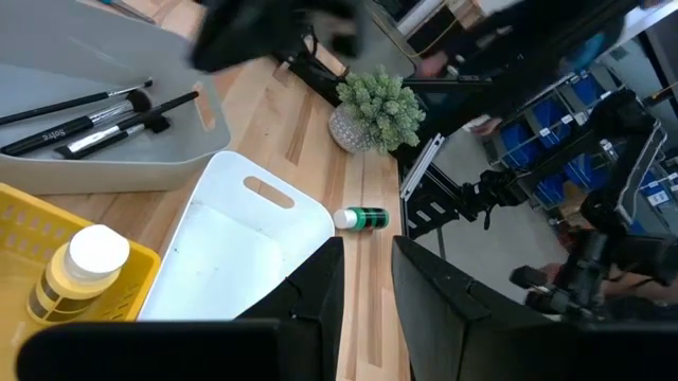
Question: Give me the side offset to the brushes at [101, 114], measured from the fingertips. In m, please.
Answer: 0.233 to the left

Question: Vertically, in the tool's frame, how far is it from the tool tip's line to the brushes at [101, 114]? In m, please.
Answer: 0.017 up

Question: Along the approach direction, how far is the brushes at [101, 114] past the fingertips? In m, please. Leave out the unit.
Answer: 0.223

